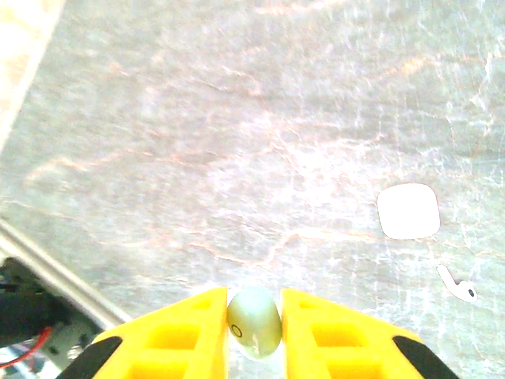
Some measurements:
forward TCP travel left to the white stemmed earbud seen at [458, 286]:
12.1 cm
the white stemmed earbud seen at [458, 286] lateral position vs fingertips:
16.5 cm right
